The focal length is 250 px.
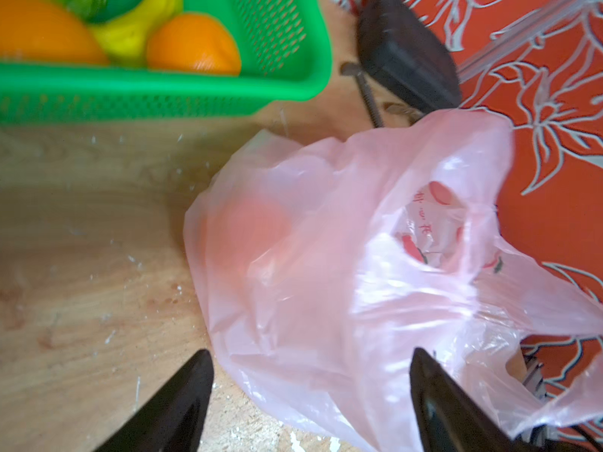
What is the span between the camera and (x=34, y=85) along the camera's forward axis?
11.7cm

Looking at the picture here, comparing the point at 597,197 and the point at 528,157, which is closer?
the point at 597,197

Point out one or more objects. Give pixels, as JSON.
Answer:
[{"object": "pink film", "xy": [353, 254]}]

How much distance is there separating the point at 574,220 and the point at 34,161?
0.87m

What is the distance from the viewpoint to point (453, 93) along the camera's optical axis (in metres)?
0.48

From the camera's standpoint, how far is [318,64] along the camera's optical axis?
0.23m

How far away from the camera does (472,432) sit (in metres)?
0.06

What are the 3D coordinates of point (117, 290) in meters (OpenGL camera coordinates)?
(-0.138, -0.045, -0.196)

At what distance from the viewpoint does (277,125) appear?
1.019 ft

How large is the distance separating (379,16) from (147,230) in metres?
0.45

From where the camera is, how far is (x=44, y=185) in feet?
0.60

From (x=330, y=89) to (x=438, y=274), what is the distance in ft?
1.04

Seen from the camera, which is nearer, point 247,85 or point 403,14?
point 247,85

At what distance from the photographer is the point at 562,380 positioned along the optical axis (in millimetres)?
575

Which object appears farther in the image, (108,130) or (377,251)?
(108,130)

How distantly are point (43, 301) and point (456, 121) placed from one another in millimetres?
302

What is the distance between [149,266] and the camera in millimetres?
210

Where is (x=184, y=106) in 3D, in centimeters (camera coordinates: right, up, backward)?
(-9.7, 9.3, -21.2)
